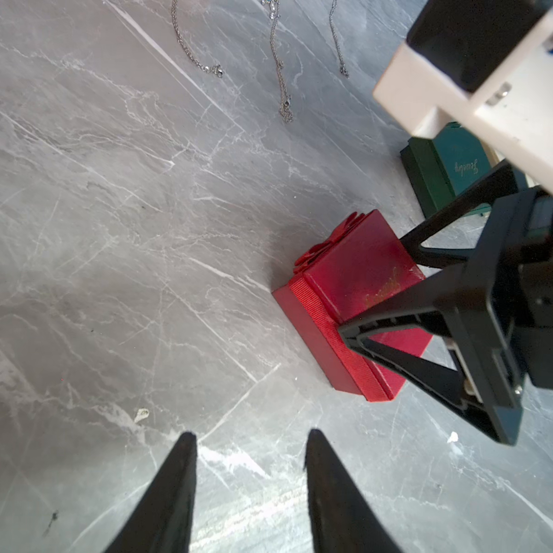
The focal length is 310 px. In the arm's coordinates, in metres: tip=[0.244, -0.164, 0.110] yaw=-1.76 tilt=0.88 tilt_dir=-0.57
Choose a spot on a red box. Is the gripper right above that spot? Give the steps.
Red box: pixel (360, 267)
Where the gripper would land: (184, 418)
Error right in the picture: about 0.094 m
Error up in the picture: about 0.082 m
Picture right, in the arm's axes = (cos(yaw), sin(yaw)) = (cos(-1.76), sin(-1.76)) = (-0.188, -0.982)
Picture up, in the arm's axes = (-sin(yaw), cos(yaw)) = (0.982, -0.188)
Move = error right * picture right + error up * picture up = 0.094 * (-0.188, -0.982) + 0.082 * (0.982, -0.188) = (0.063, -0.108) m
New position = tip + move = (0.244, -0.164) + (0.063, -0.108) = (0.307, -0.272) m
Length of the move = sqrt(0.063^2 + (-0.108)^2) = 0.125 m
Lined up (within 0.02 m)? 0.125 >= 0.02, so no
